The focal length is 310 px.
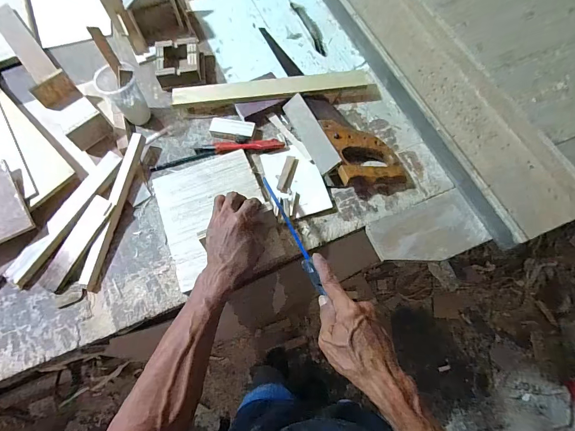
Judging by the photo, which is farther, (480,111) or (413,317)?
(413,317)

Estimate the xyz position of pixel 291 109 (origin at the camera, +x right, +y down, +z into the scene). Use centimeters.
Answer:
(0.7, -19.5, 59.9)

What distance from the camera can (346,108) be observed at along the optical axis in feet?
2.068

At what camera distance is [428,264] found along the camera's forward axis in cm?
133.1

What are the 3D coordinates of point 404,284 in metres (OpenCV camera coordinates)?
(0.484, 0.292, 1.313)

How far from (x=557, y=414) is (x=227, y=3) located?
5.533 feet

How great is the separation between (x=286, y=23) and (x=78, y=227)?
0.605 metres

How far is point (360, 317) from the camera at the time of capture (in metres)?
0.341

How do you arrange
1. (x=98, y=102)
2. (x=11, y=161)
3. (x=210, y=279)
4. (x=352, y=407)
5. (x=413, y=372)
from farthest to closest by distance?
(x=413, y=372) → (x=98, y=102) → (x=11, y=161) → (x=352, y=407) → (x=210, y=279)

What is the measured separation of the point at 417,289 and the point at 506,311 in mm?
360

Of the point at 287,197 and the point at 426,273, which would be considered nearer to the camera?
the point at 287,197

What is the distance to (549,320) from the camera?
1251mm

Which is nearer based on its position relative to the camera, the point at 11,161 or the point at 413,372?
the point at 11,161

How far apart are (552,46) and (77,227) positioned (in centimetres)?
96.9

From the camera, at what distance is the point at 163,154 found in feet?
1.950

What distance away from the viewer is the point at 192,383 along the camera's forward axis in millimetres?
333

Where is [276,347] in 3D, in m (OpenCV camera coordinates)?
(-0.044, 0.532, 1.232)

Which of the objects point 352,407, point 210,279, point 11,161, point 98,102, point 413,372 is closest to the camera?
point 210,279

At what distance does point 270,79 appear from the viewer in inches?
24.57

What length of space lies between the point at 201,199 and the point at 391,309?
3.409ft

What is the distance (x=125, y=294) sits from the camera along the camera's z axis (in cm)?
49.6

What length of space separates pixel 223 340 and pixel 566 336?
52.04 inches

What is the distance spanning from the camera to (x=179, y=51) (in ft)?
2.140
